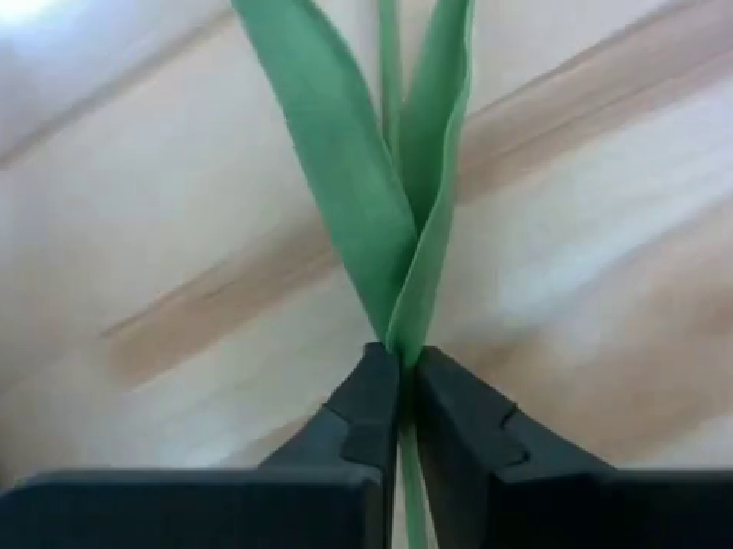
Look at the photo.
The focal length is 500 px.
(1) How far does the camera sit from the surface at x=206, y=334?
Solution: 12.4 centimetres
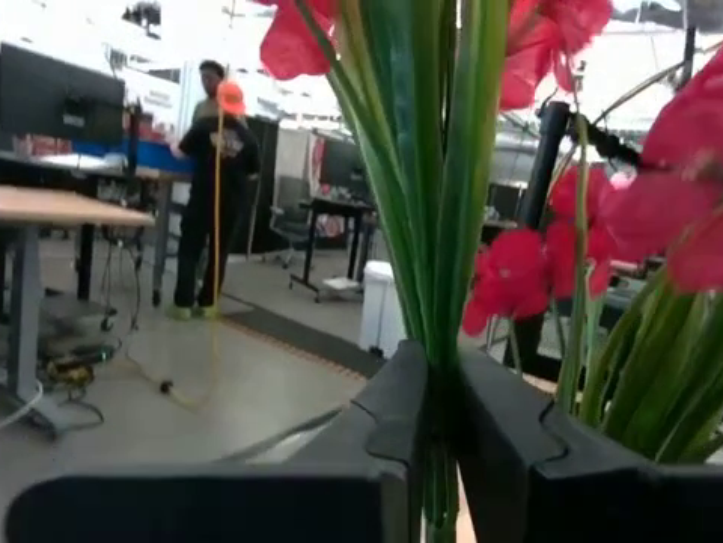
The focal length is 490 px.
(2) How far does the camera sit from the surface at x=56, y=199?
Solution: 213.3 centimetres
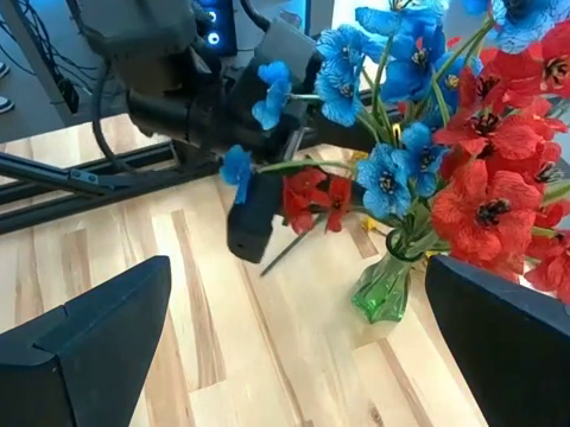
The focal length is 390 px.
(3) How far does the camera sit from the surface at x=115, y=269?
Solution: 47.6 centimetres
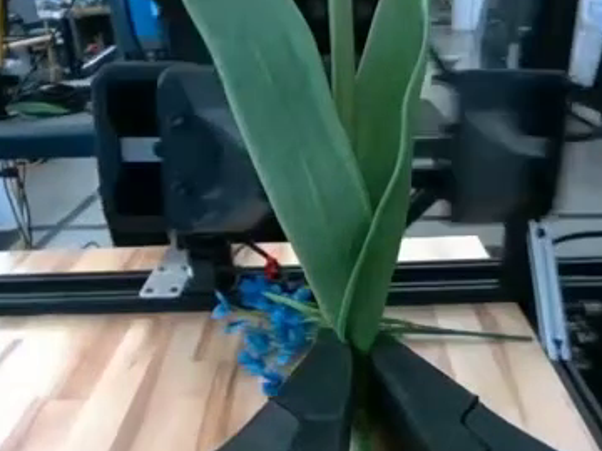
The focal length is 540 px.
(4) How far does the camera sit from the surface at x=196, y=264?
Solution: 63.9 centimetres
